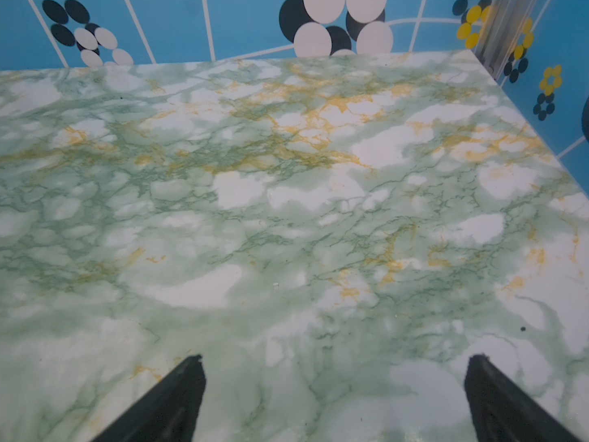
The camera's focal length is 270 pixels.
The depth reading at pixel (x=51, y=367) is 18.9 cm.
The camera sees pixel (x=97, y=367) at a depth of 18.5 cm.
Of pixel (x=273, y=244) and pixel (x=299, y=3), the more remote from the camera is pixel (x=299, y=3).
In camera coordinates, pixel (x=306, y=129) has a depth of 28.7 cm.
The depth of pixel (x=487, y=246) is 19.2 cm.
